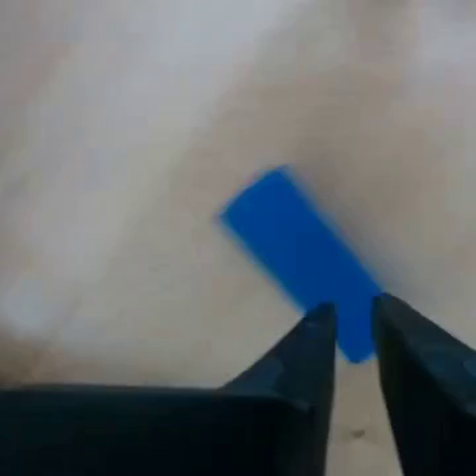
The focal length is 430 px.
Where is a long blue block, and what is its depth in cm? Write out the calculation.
Position in the image: (271, 216)
Edges: (286, 291), (342, 241)
Size in pixels = sqrt((342 - 286)**2 + (291 - 241)**2) = 75 px
Real size ~ 2.4 cm
Distance = focal length * real size / size in pixels = 430 * 2.4 / 75 = 13.8 cm
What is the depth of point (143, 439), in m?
0.04
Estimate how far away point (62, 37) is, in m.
0.13
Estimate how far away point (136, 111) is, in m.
0.14
